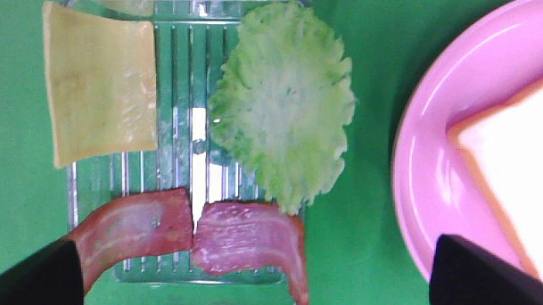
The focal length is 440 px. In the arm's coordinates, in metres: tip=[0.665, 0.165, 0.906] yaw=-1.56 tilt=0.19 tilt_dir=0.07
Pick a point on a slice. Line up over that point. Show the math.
Slice: at (100, 58)
Spot straight below the gripper: (253, 157)
Gap right in the image ~ -0.091 m
Gap up in the image ~ 0.059 m
Image right, in the arm's axes = (cos(yaw), sin(yaw)) = (cos(-1.56), sin(-1.56)) = (0.011, -1.000)
Image up, in the arm's axes = (-sin(yaw), cos(yaw)) = (1.000, 0.011)
Move = gap right * image right + gap up * image up = -0.091 * (0.011, -1.000) + 0.059 * (1.000, 0.011) = (0.058, 0.092) m
Target = tip + move = (0.665, 0.165) + (0.058, 0.092) = (0.723, 0.257) m
Length of the move = sqrt(0.058**2 + 0.092**2) = 0.109 m
Lined up already (within 0.02 m)? 0.109 >= 0.02, so no
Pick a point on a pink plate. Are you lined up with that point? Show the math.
Pink plate: at (494, 60)
Spot straight below the gripper: (253, 157)
Gap right in the image ~ 0.146 m
Gap up in the image ~ 0.064 m
Image right, in the arm's axes = (cos(yaw), sin(yaw)) = (cos(-1.56), sin(-1.56)) = (0.011, -1.000)
Image up, in the arm's axes = (-sin(yaw), cos(yaw)) = (1.000, 0.011)
Move = gap right * image right + gap up * image up = 0.146 * (0.011, -1.000) + 0.064 * (1.000, 0.011) = (0.066, -0.145) m
Target = tip + move = (0.665, 0.165) + (0.066, -0.145) = (0.731, 0.020) m
Length of the move = sqrt(0.066**2 + (-0.145)**2) = 0.159 m
Lined up (within 0.02 m)? 0.159 >= 0.02, so no
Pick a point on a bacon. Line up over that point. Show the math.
Bacon: at (142, 225)
Spot straight below the gripper: (253, 157)
Gap right in the image ~ -0.074 m
Gap up in the image ~ -0.048 m
Image right, in the arm's axes = (cos(yaw), sin(yaw)) = (cos(-1.56), sin(-1.56)) = (0.011, -1.000)
Image up, in the arm's axes = (-sin(yaw), cos(yaw)) = (1.000, 0.011)
Move = gap right * image right + gap up * image up = -0.074 * (0.011, -1.000) + (-0.048) * (1.000, 0.011) = (-0.049, 0.073) m
Target = tip + move = (0.665, 0.165) + (-0.049, 0.073) = (0.616, 0.238) m
Length of the move = sqrt((-0.049)**2 + 0.073**2) = 0.088 m
Lined up already (within 0.02 m)? 0.088 >= 0.02, so no
